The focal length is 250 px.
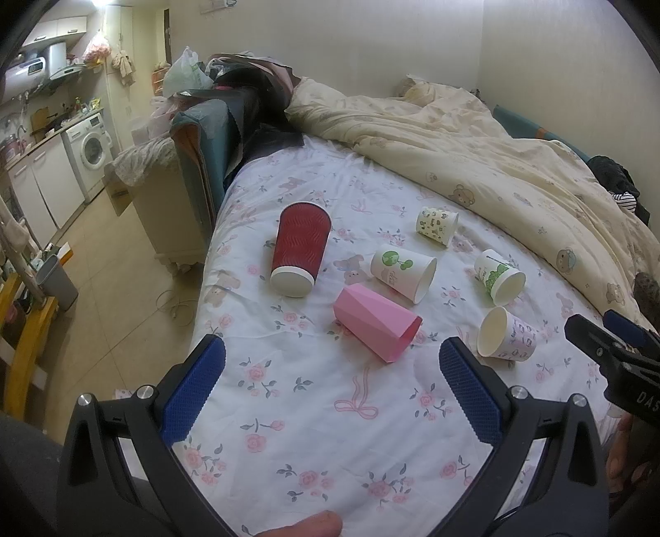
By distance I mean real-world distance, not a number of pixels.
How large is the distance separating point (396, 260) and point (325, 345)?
0.485 feet

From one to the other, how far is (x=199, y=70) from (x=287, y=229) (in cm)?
102.0

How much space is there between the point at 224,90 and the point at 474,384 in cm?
80.7

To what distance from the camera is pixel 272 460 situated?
18.6 centimetres

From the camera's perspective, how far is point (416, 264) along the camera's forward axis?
0.322 metres

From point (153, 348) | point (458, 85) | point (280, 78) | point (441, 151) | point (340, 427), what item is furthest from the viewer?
point (458, 85)

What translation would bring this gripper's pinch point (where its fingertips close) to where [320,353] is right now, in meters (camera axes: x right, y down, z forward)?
(-0.013, 0.070, 0.160)

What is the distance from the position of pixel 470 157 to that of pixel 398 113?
0.528 meters

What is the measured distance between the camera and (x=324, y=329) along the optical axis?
1.042 ft

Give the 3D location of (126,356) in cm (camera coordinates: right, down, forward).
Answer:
(-77.8, 34.6, 68.3)

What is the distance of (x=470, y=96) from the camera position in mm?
1008

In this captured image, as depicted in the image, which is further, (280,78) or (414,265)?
(280,78)

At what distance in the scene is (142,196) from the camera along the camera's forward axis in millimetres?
643

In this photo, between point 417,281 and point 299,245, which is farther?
point 299,245

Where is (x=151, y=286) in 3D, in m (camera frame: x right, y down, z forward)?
(-0.803, 0.092, 0.923)

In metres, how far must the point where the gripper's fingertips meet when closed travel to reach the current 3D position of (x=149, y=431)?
0.099

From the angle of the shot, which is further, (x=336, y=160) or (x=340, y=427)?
(x=336, y=160)

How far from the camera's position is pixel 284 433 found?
0.212m

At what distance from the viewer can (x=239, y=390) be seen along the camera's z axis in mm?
239

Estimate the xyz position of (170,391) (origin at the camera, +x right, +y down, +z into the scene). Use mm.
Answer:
(-54, 43, 65)

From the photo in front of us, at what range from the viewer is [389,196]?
1.853 ft

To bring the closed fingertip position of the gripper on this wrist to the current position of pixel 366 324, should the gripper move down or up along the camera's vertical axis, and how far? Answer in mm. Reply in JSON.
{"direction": "down", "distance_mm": 30}

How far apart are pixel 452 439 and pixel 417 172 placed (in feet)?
1.905

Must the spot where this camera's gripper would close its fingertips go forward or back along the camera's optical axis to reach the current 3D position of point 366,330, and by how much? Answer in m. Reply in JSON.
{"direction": "forward", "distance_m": 0.147}

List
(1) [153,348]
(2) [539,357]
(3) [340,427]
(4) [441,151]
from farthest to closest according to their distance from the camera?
1. (1) [153,348]
2. (4) [441,151]
3. (2) [539,357]
4. (3) [340,427]

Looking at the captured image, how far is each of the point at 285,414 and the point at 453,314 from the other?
26.7 cm

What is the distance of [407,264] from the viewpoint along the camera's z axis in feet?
1.078
